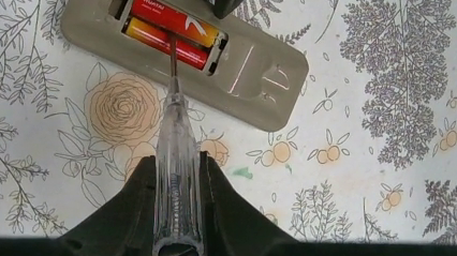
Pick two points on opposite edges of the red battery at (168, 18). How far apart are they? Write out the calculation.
True span ≈ 4.3 cm
Endpoints: (133, 2), (214, 39)
Span in pixels = √((214 - 133)² + (39 - 2)²) = 89 px
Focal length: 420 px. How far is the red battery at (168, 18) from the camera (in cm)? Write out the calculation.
Distance from the camera = focal length × true span / span in pixels = 420 × 4.3 / 89 = 20.3 cm
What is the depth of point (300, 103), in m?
0.25
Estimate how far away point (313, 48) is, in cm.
25.2
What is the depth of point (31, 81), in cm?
21.1
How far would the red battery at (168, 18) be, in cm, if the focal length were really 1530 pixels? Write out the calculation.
Distance from the camera = focal length × true span / span in pixels = 1530 × 4.3 / 89 = 73.9 cm
